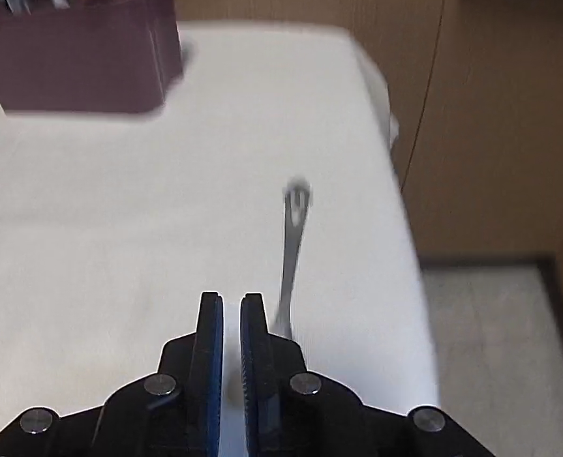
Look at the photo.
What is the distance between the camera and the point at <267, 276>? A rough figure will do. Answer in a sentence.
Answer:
The point at <267, 276> sits 21 cm from the camera.
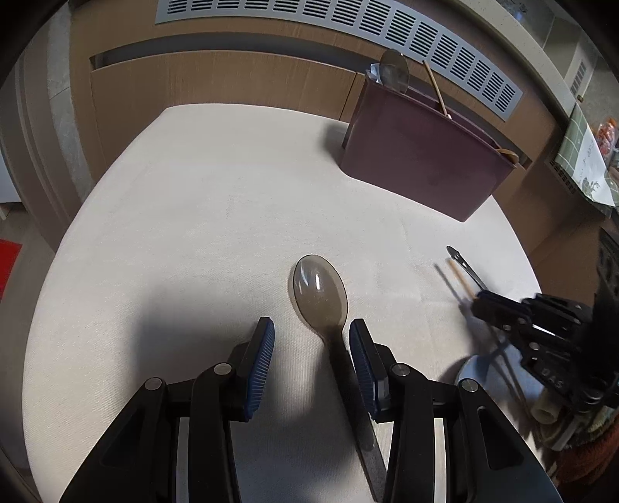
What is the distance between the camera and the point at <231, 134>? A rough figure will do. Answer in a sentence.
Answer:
The point at <231, 134> sits 23 cm from the camera.
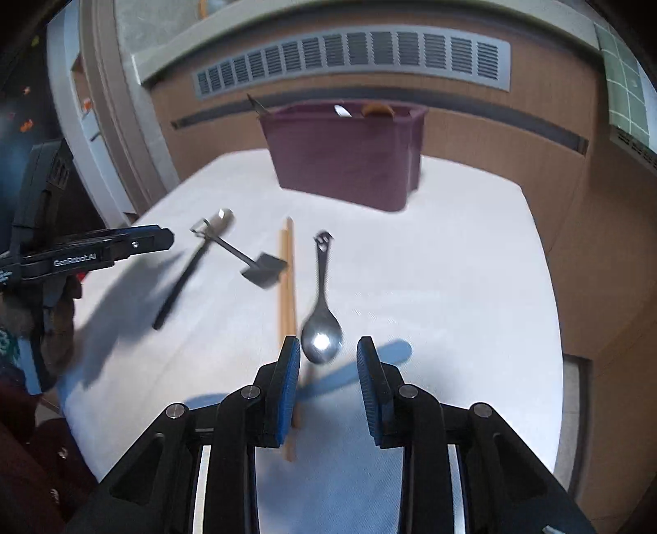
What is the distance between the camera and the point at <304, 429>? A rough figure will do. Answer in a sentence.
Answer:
The point at <304, 429> sits 13 cm from the camera.
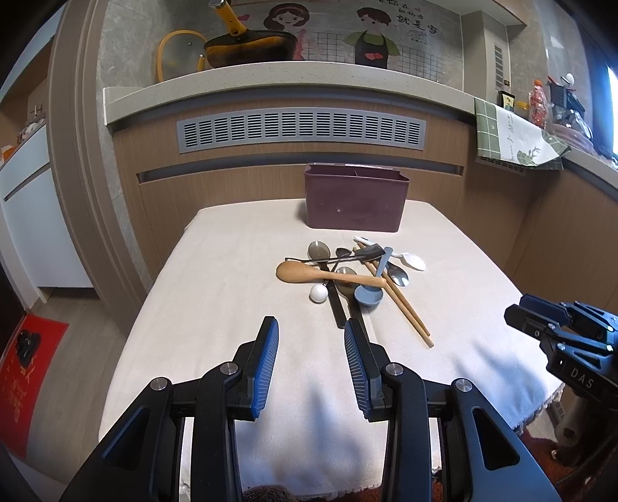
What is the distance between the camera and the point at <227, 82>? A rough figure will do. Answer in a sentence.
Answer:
The point at <227, 82> sits 37 cm from the camera.
